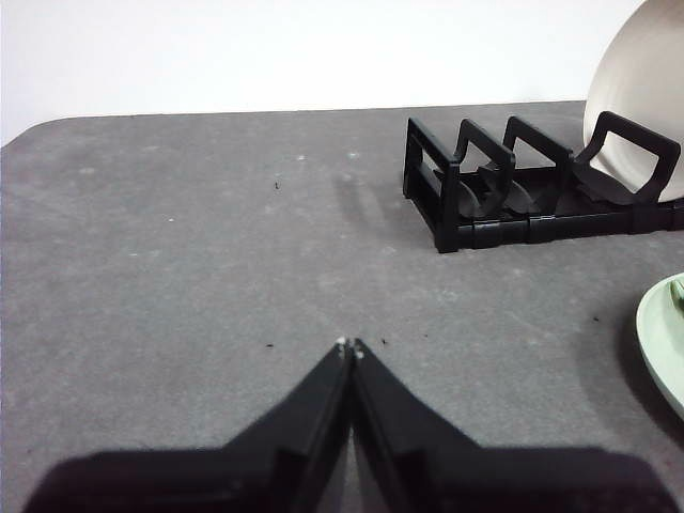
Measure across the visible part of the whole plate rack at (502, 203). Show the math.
Physical size ≈ 9.5 cm
Edge pixels: (541, 132), (545, 241)
Size in the image = √((545 − 541)² + (241 − 132)²) = 109 px
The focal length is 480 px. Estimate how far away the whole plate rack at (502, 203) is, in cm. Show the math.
Depth = focal length × physical size ÷ size in the image = 480 × 9.5 ÷ 109 = 41.8 cm
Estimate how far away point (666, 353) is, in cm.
29.9
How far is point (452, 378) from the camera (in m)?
0.29
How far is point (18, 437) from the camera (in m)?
0.25
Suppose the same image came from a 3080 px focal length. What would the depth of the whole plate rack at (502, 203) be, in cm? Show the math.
Depth = focal length × physical size ÷ size in the image = 3080 × 9.5 ÷ 109 = 268.4 cm
